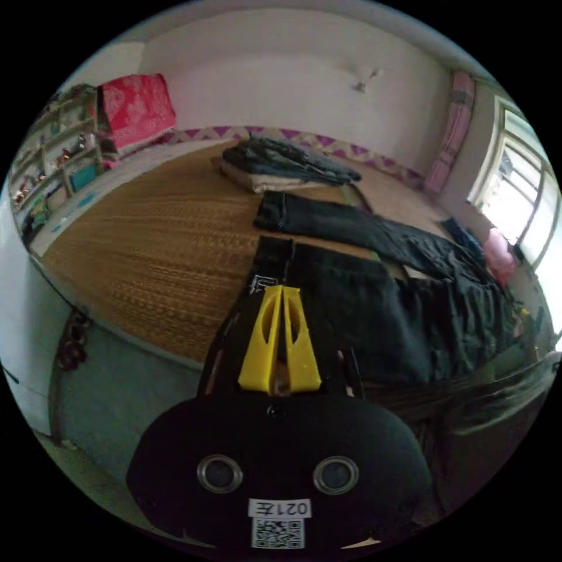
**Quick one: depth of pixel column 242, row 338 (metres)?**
0.081 metres

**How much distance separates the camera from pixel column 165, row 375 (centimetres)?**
13.5 centimetres

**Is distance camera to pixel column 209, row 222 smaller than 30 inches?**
Yes

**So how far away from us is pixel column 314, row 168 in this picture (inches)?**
17.7 inches

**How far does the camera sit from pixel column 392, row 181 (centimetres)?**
115.5 centimetres

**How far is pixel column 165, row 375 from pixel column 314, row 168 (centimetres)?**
61.3 centimetres

